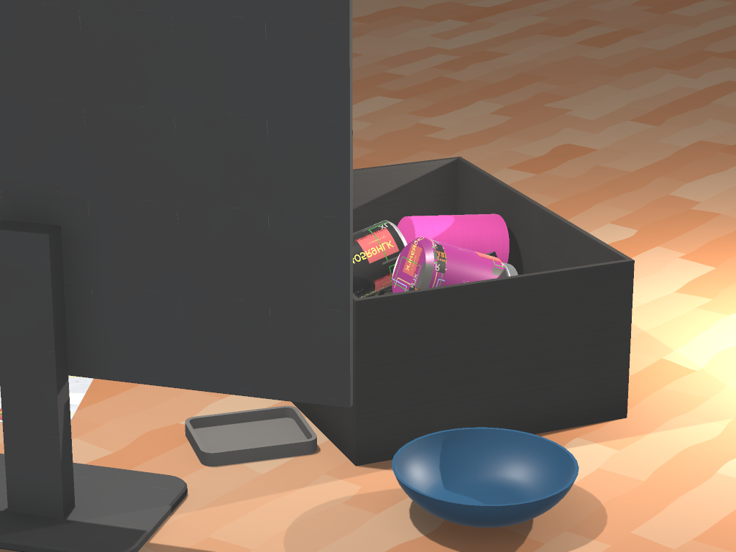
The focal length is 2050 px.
The distance from the camera to the bowl at (x=484, y=475) is 194 cm.
The range from the camera to the tray at (x=250, y=435) is 204 cm.
The spot at pixel (x=102, y=382) appears at a camera distance of 218 cm.
A straight line from the tray at (x=250, y=435) to the bowl at (x=484, y=475) would be 25 cm long.
The range from the camera to the spot at pixel (x=52, y=141) is 176 cm.
The camera depth at the spot at pixel (x=182, y=125) is 172 cm.
The camera's distance to the spot at pixel (x=538, y=433) comes out to 205 cm.
